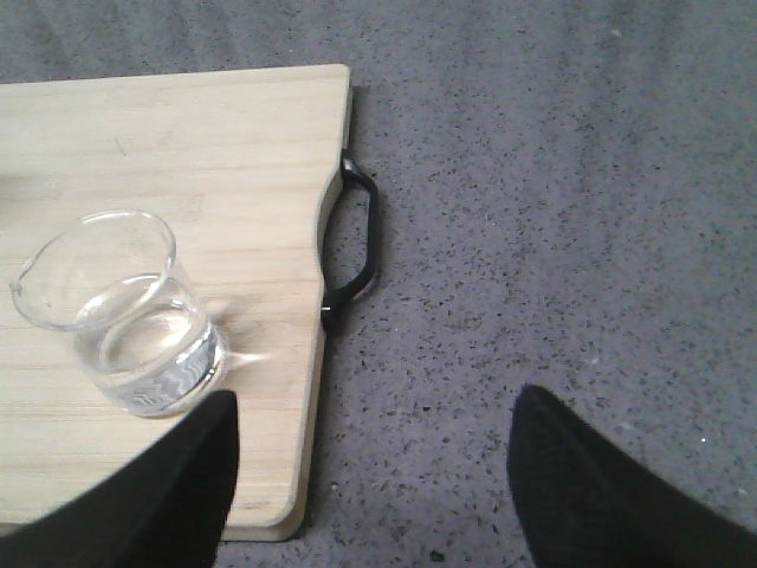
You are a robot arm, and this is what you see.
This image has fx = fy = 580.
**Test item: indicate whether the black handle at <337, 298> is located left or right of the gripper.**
Left

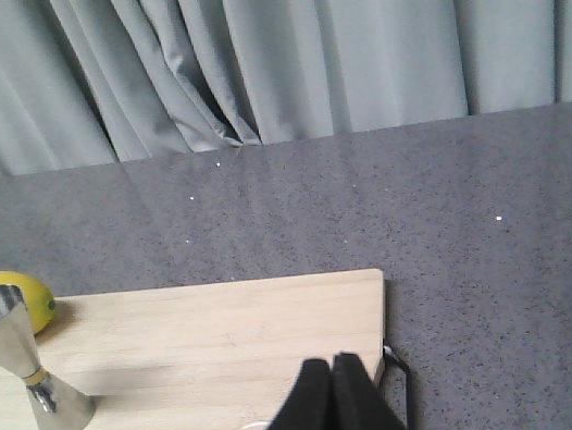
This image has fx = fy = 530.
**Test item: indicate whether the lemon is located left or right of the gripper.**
Left

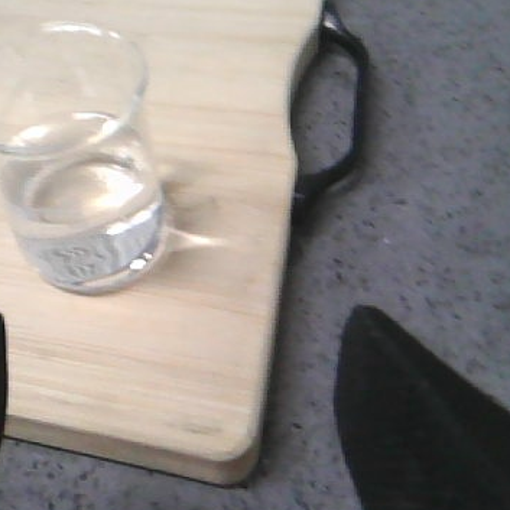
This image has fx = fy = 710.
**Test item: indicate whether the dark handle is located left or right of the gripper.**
Right

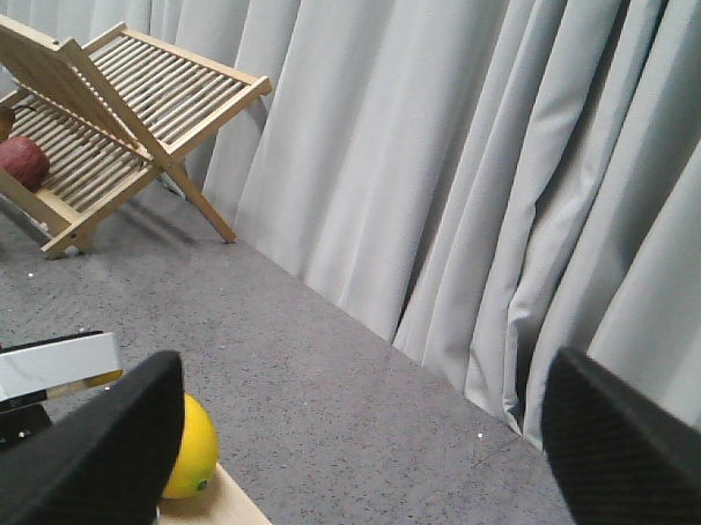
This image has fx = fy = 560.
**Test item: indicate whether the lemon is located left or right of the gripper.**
Left

